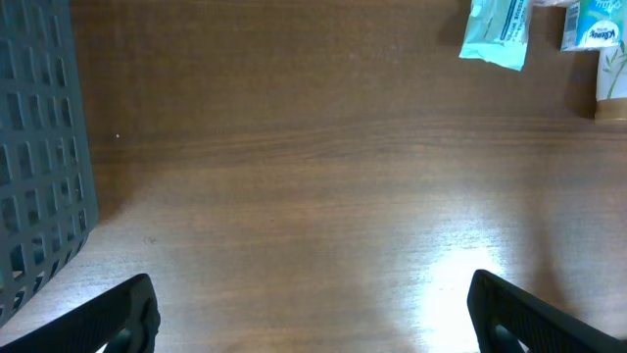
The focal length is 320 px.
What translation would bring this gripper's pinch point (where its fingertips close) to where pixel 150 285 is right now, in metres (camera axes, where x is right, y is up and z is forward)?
(-0.049, 0.001, 0.000)

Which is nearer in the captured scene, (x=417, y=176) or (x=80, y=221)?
(x=80, y=221)

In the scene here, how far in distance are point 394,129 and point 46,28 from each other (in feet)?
1.188

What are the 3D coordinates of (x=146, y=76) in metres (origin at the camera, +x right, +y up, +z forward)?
(-0.186, 0.110, 0.348)

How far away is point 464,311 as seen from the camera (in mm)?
441

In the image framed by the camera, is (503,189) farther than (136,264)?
Yes

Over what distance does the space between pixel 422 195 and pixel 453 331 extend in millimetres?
208

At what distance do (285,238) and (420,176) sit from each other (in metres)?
0.186

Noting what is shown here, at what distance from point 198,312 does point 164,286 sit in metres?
0.054

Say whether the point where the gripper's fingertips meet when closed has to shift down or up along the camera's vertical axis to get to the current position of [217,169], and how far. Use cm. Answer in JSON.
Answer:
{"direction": "up", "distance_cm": 4.3}

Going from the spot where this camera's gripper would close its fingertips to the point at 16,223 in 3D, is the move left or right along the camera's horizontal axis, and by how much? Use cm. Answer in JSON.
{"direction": "left", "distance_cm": 21.8}

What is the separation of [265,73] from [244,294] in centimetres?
27.4

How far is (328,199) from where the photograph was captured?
393mm

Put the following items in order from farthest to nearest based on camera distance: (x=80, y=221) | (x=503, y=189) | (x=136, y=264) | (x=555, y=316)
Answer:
(x=503, y=189) → (x=136, y=264) → (x=80, y=221) → (x=555, y=316)

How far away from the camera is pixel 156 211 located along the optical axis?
37.6 centimetres

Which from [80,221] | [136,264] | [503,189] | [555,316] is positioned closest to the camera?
[555,316]

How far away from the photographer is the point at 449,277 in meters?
0.429

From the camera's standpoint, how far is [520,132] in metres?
0.402

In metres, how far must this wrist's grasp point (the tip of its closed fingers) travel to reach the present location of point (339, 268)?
0.329

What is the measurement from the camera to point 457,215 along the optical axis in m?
0.414

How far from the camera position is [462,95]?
386 millimetres

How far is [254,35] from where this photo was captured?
35.1cm

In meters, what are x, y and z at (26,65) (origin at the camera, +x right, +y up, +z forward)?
(-0.230, 0.090, 0.252)

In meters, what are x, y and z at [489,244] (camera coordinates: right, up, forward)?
(0.235, -0.091, 0.426)

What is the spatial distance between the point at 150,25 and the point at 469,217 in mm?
444

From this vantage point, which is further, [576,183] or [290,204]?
[576,183]

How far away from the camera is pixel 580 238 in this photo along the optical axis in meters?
0.438
